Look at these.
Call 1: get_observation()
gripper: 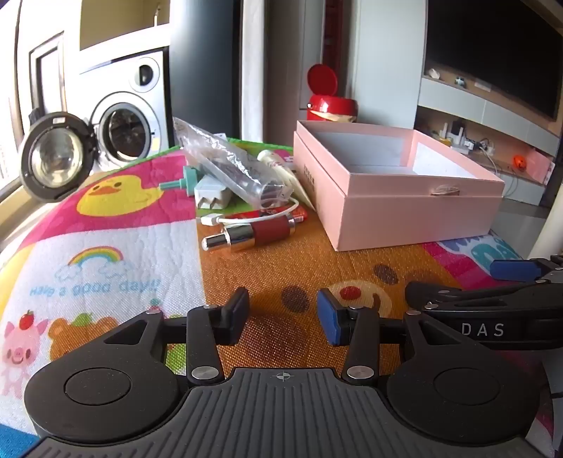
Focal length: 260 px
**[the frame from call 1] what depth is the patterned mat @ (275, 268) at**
7.8 inches

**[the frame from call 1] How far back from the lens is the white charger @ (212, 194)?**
10.1 inches

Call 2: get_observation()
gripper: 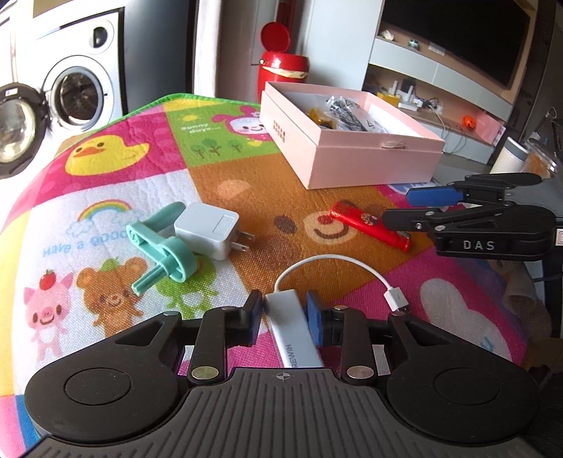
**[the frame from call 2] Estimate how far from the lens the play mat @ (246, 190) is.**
10.3 inches

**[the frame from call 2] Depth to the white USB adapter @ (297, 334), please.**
5.1 inches

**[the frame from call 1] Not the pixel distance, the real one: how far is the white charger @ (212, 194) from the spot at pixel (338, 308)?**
7.5 inches

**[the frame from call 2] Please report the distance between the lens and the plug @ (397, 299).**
6.9 inches

